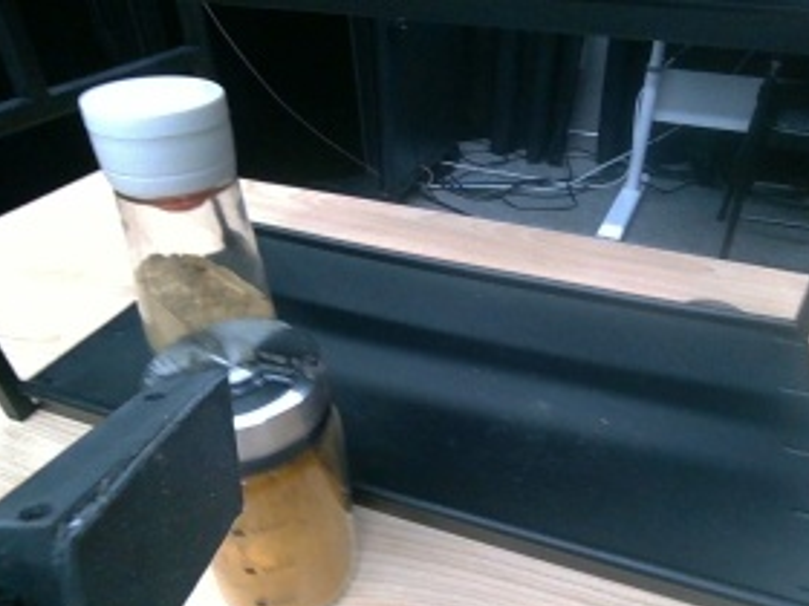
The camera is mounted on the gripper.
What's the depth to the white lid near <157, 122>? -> 24.0 centimeters
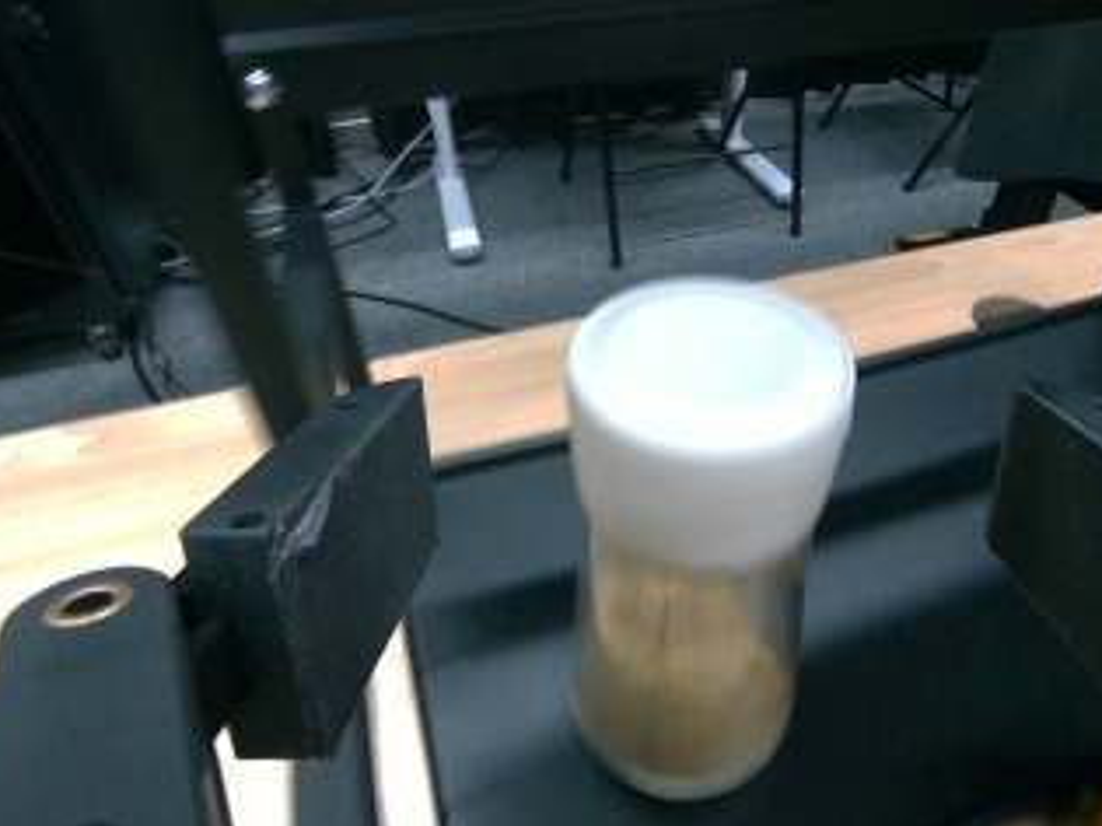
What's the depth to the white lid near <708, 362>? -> 14.2 centimeters
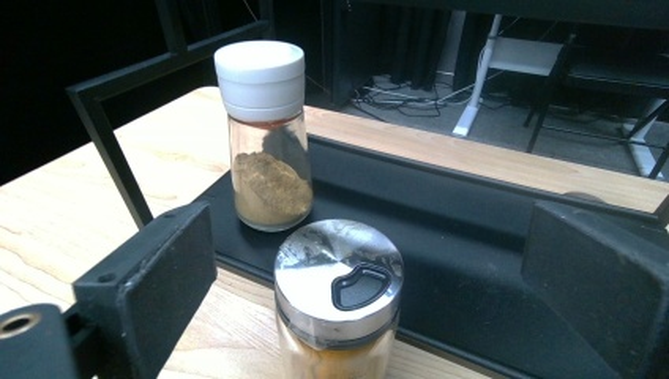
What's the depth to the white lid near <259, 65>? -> 19.6 centimeters
